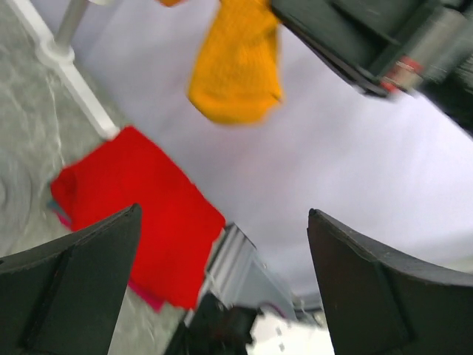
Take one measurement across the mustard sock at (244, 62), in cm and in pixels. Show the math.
Real span ~ 5.3 cm
Edges: (196, 62), (276, 62)
Apparent span = 276 - 196 = 80 px
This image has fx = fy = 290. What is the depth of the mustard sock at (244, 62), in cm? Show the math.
Distance = focal length * real span / apparent span = 290 * 5.3 / 80 = 19.2 cm
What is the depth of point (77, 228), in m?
0.404
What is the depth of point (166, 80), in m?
0.562
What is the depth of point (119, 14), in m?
0.524
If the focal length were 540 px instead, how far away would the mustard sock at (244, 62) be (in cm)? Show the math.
Distance = focal length * real span / apparent span = 540 * 5.3 / 80 = 35.8 cm
